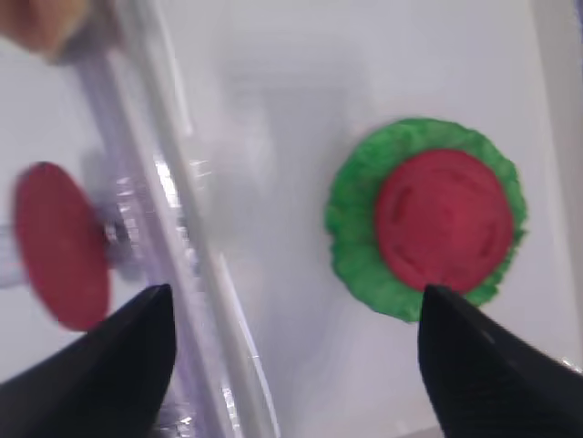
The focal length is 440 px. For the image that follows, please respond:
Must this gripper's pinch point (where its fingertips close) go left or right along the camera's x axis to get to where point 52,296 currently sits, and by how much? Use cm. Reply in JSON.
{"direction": "left", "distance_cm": 9.4}

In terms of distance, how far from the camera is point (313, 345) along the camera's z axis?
0.277m

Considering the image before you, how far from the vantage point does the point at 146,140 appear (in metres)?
0.248

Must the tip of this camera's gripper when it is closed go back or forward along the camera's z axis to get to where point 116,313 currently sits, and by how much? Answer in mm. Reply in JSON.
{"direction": "back", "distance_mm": 22}

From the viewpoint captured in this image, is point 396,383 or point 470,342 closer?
point 470,342

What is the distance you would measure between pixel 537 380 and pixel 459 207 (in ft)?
0.524

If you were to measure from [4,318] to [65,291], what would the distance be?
104 mm

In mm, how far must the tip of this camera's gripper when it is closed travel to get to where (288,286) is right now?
151

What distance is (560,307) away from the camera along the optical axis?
0.961 feet

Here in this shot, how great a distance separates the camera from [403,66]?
261 millimetres

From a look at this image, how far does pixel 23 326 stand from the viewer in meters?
0.252

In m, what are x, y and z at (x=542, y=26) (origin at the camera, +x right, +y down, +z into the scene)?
(0.148, -0.102, 0.267)

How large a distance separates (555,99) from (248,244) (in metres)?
0.205

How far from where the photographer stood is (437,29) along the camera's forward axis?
261 mm

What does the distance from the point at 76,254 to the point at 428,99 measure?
0.205 metres

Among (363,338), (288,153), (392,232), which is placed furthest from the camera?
(363,338)

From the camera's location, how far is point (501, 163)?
25.2 cm

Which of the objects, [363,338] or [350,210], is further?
[363,338]

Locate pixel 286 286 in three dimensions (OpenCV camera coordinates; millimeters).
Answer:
(-4, 53, 270)

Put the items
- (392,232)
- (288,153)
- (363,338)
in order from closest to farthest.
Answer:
(392,232)
(288,153)
(363,338)

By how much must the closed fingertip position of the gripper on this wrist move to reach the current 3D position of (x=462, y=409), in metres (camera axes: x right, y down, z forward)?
(0.034, 0.015, -0.028)

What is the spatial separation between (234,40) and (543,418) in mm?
229

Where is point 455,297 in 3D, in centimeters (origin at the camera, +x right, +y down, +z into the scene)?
(3.9, 2.4, 10.7)

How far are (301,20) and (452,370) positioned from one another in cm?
20.7

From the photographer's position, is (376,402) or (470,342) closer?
(470,342)

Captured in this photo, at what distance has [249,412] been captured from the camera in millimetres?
276

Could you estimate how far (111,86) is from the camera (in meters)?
0.242
